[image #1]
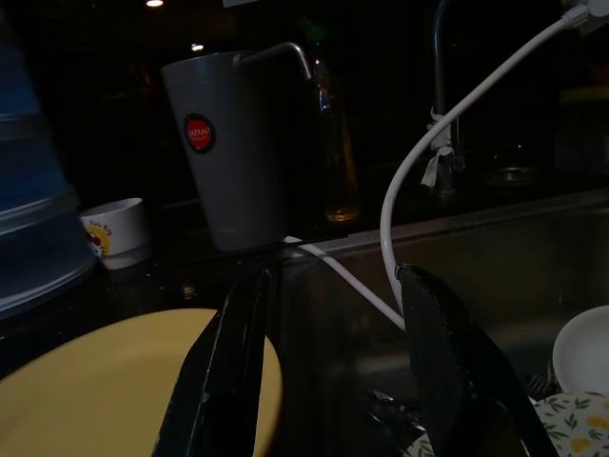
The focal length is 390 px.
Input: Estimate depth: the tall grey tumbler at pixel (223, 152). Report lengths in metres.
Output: 0.470
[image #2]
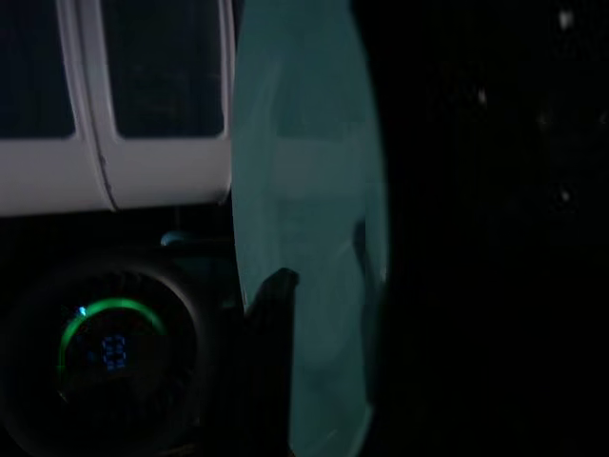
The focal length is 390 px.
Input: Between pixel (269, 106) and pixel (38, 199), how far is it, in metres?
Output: 0.212
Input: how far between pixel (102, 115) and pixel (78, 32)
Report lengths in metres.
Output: 0.052
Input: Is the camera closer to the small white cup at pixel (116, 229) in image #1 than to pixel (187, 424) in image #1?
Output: No
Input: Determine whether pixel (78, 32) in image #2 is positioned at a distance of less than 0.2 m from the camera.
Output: No
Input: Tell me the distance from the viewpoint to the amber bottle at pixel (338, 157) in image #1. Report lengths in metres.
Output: 0.538
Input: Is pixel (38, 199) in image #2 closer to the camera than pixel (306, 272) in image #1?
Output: Yes
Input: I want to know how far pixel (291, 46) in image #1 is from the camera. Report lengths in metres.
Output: 0.376
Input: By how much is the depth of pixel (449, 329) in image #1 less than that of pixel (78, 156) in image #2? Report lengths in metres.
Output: 0.198
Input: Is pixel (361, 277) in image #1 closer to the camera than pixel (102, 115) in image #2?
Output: No
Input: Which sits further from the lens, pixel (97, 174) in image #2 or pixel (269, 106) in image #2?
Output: pixel (97, 174) in image #2
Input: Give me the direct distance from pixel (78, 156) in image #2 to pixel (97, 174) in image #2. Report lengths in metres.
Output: 0.018
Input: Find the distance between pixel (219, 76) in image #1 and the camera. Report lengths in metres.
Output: 0.443
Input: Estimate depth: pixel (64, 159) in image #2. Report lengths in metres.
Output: 0.275
